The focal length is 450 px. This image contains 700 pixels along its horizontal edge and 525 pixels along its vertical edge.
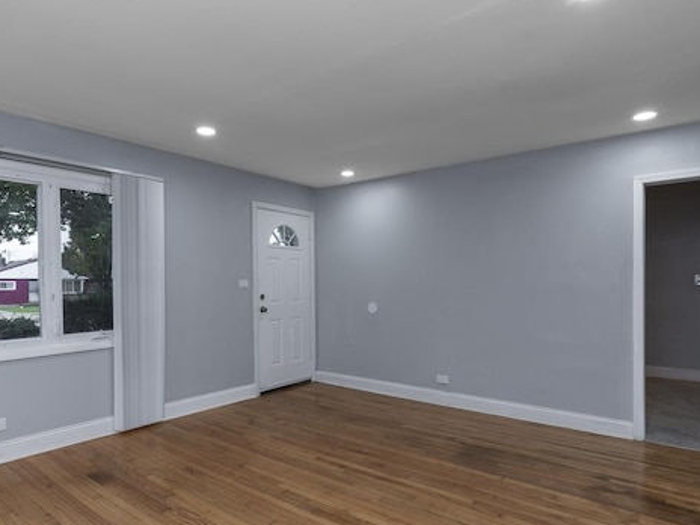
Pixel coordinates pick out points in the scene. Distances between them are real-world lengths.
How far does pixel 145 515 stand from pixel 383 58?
9.88ft

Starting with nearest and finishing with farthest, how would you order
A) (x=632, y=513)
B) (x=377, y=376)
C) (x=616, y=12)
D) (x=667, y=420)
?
(x=616, y=12) < (x=632, y=513) < (x=667, y=420) < (x=377, y=376)

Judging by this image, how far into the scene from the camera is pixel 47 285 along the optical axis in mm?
3636

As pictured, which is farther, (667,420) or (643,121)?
(667,420)

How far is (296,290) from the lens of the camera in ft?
19.3

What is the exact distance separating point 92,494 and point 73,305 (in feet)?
5.70

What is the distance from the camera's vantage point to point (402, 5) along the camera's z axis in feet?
7.03

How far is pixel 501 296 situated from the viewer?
4742 millimetres

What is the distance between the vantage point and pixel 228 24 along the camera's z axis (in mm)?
2255

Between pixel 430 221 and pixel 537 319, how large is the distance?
1558 mm

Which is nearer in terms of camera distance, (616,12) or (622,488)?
(616,12)

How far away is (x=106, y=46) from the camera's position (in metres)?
2.41

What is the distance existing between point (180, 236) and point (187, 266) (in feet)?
1.05

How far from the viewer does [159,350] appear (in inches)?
164

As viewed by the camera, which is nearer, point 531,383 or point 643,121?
point 643,121

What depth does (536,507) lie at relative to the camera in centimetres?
276

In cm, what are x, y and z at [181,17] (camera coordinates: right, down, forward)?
(-82, -119, 218)

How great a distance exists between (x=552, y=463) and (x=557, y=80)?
271cm

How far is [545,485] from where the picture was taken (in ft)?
10.1

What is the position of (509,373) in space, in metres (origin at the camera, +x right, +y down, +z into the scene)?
(1.59, 1.13, 4.64)

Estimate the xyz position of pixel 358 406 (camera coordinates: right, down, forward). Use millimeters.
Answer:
(79, 1587, 4908)

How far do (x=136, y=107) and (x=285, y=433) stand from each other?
2961 millimetres

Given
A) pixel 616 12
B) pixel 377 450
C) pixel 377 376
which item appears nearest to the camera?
pixel 616 12
